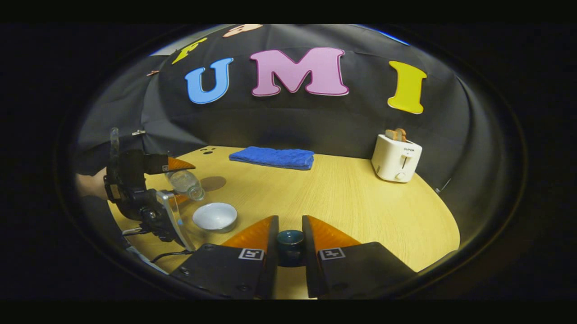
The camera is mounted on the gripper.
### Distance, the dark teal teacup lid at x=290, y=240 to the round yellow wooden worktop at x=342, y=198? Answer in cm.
~25.2 cm.

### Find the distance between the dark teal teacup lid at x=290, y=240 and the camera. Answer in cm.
~10.2 cm.

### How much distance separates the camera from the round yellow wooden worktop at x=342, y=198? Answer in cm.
~31.6 cm.

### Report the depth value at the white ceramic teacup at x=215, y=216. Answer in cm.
~22.3 cm.

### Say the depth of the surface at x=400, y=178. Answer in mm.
~346 mm.

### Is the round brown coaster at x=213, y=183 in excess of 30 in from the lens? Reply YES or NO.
NO.

